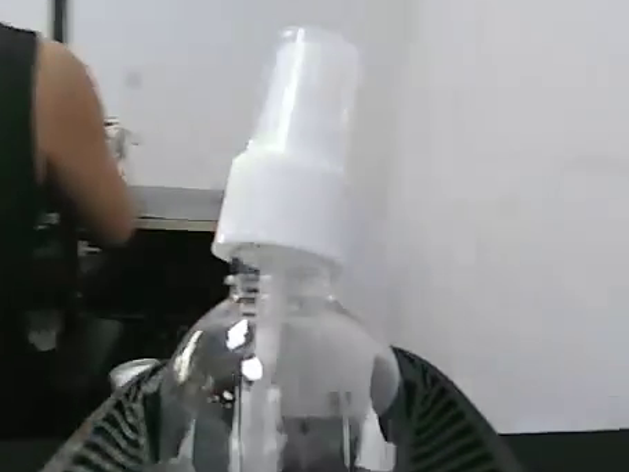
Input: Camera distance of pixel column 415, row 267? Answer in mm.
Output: It's roughly 1142mm from the lens.
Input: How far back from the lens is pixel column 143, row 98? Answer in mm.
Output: Looks like 1670mm.
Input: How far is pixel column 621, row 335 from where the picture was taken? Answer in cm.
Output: I'd estimate 67.2cm.
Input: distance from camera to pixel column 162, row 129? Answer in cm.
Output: About 168.8cm from the camera.
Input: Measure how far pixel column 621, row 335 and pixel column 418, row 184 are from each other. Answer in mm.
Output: The distance is about 528mm.
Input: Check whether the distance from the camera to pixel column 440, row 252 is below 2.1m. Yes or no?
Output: yes
